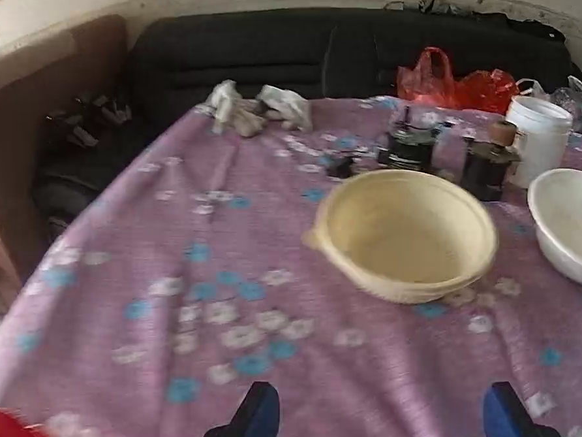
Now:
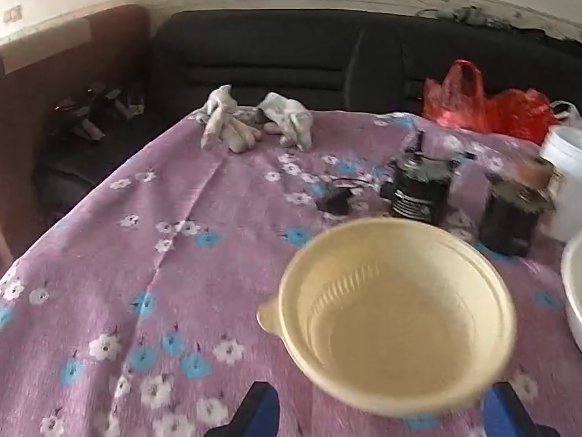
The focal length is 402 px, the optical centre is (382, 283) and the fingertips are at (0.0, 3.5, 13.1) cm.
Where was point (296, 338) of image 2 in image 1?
[336, 250]
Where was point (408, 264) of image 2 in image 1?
[410, 203]
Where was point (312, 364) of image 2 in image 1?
[352, 264]
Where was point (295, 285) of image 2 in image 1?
[328, 218]
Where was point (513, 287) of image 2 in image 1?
[493, 215]
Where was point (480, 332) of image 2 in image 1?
[470, 246]
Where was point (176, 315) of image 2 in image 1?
[225, 257]
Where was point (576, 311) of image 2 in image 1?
[544, 230]
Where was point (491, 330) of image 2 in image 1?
[479, 244]
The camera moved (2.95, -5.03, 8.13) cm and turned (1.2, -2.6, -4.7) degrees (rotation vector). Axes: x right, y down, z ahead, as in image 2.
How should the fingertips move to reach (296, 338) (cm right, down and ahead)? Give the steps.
Same point in image 1: (336, 250)
Lens distortion: small
Corrected for the turn = (336, 250) rotated by (-1.2, 2.6, 4.7) degrees = (357, 256)
Shift in y = 256 - 338 = -82 px
Pixels from centre = 256 - 283 = -27 px
Depth = (focal length * move down - pixels from centre * move ahead) / shift = (402 * (-5.03) - (-27) * 8.13) / (-82) = (-2022.06 - (-219.51)) / (-82) = -1802.55 / (-82) = 22.0 cm
Right of the camera = (x - centre x) * depth / focal length = (296 - 382) * 22.0 / 402 = -4.7 cm
Down from the camera = (y - centre y) * depth / focal length = (338 - 283) * 22.0 / 402 = 3.0 cm
Offset = (right, down, depth) - fingertips = (-4.7, 3.0, 22.0) - (0.0, 3.5, 13.1) = (-4.7, -0.5, 8.9) cm
Would the fingertips close on that exact spot? no
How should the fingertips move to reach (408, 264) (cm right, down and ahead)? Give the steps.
Same point in image 1: (410, 203)
Lens distortion: small
Corrected for the turn = (410, 203) rotated by (-1.2, 2.6, 4.7) degrees = (434, 215)
Shift in y = 215 - 264 = -49 px
Pixels from centre = 215 - 283 = -68 px
Depth = (focal length * move down - pixels from centre * move ahead) / shift = (402 * (-5.03) - (-68) * 8.13) / (-49) = (-2022.06 - (-552.84)) / (-49) = -1469.22 / (-49) = 30.0 cm
Right of the camera = (x - centre x) * depth / focal length = (408 - 382) * 30.0 / 402 = 1.9 cm
Down from the camera = (y - centre y) * depth / focal length = (264 - 283) * 30.0 / 402 = -1.4 cm
Offset = (right, down, depth) - fingertips = (1.9, -1.4, 30.0) - (0.0, 3.5, 13.1) = (1.9, -4.9, 16.9) cm
Would the fingertips close on that exact spot? no
